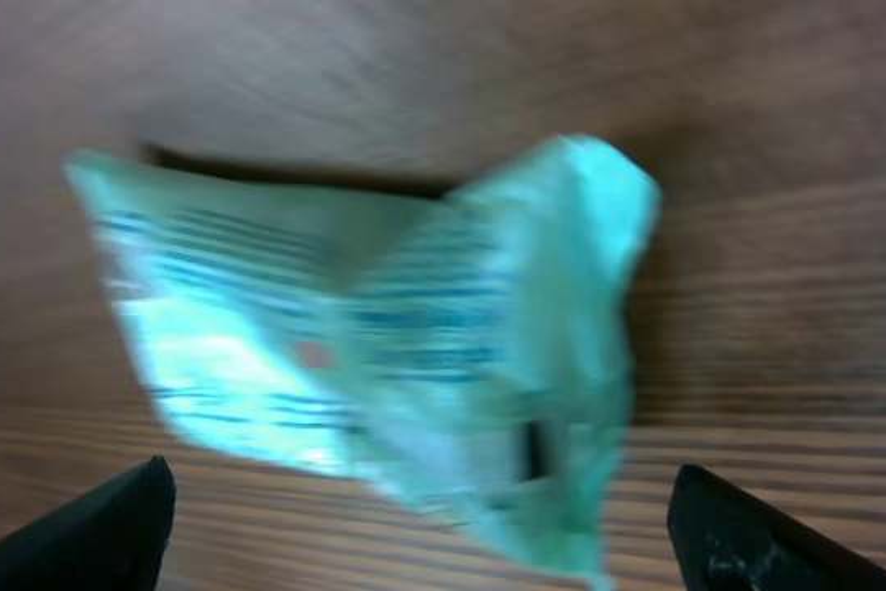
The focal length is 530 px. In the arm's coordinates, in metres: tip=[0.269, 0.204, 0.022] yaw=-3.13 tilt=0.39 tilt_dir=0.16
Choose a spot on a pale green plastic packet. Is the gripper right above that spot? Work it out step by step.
Pale green plastic packet: pixel (373, 335)
Going straight down, the gripper lands at: (420, 489)
Error right in the picture ≈ -0.010 m
Error up in the picture ≈ 0.029 m
Picture right, in the arm's axes = (cos(yaw), sin(yaw)) = (cos(-3.13), sin(-3.13)) = (-1.000, -0.012)
Picture up, in the arm's axes = (-sin(yaw), cos(yaw)) = (0.012, -1.000)
Move = error right × picture right + error up × picture up = -0.010 × (-1.000, -0.012) + 0.029 × (0.012, -1.000) = (0.010, -0.029) m
Goal = tip + move = (0.269, 0.204) + (0.010, -0.029) = (0.279, 0.175) m
Distance to move = √(0.010² + (-0.029)²) = 0.031 m
Lined up (within 0.02 m)? 0.031 ≥ 0.02, so no
